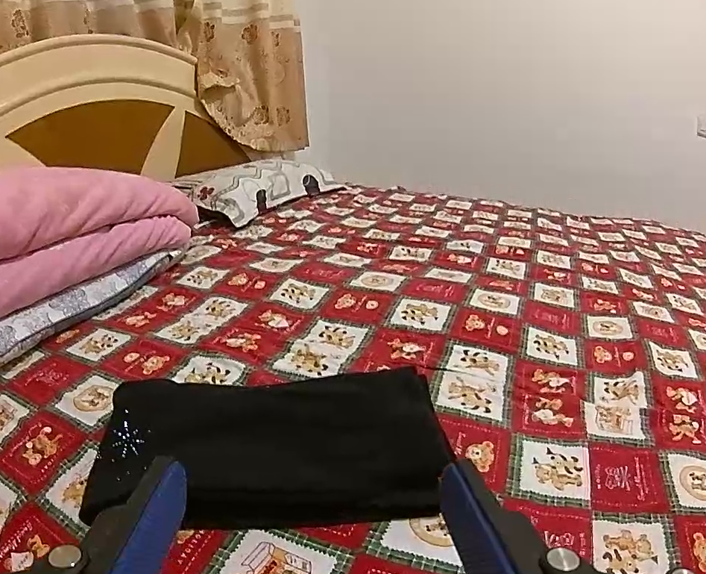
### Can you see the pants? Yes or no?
yes

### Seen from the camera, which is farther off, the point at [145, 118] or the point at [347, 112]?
Probably the point at [347, 112].

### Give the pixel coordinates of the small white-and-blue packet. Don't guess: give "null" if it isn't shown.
null

